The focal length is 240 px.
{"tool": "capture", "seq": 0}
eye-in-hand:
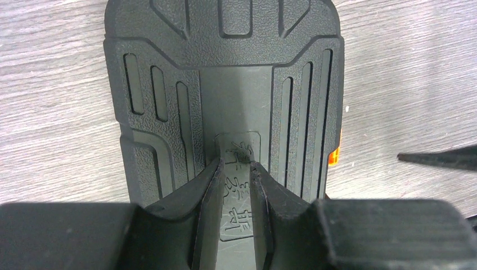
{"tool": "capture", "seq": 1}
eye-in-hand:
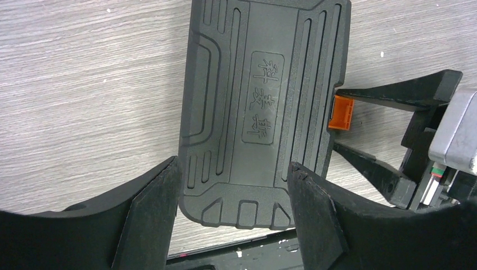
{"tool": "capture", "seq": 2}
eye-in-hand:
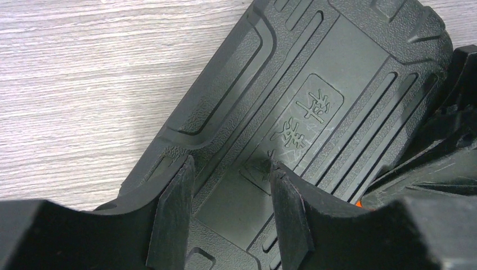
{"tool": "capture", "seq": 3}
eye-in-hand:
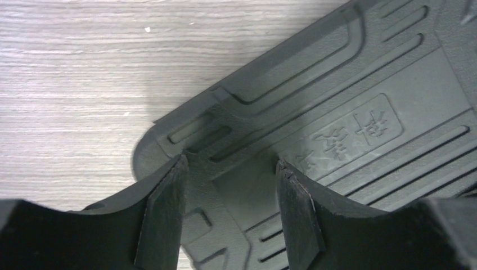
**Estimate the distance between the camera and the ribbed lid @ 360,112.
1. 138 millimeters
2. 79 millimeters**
1

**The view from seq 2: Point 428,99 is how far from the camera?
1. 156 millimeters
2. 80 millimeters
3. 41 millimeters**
1

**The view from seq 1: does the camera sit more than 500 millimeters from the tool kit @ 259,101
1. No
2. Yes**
1

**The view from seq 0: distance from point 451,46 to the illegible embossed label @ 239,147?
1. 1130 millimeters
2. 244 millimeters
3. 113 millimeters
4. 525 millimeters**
2

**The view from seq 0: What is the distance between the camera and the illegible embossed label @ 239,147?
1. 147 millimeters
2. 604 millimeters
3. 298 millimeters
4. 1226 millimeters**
1

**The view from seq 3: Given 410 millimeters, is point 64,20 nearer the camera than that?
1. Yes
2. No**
1

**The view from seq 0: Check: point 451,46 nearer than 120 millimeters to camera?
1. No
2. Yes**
1

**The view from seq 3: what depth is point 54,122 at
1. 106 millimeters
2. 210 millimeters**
2

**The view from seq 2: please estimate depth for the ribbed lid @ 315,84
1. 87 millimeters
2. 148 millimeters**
2

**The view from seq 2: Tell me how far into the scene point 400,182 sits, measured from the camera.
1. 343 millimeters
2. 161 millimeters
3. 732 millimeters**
2

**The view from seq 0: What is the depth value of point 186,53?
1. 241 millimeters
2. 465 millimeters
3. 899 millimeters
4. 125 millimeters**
4

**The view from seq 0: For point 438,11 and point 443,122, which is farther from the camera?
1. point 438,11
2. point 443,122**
2

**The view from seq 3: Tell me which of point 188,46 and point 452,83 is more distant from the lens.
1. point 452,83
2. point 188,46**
2

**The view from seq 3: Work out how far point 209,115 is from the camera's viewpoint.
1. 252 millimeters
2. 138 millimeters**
2

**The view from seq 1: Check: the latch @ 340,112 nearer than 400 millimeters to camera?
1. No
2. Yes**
2

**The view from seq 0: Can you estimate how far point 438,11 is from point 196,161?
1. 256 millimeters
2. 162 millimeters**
1

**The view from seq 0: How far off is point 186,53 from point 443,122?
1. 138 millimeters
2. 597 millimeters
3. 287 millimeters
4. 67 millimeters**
3

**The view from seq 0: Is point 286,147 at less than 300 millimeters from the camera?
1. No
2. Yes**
2

